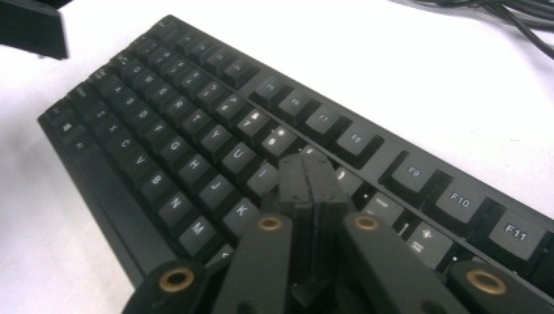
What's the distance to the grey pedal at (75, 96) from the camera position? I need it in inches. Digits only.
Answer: Not found
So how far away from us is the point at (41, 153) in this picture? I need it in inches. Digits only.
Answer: 8.0
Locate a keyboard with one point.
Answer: (197, 131)
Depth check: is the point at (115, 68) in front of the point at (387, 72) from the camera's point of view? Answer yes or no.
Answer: No
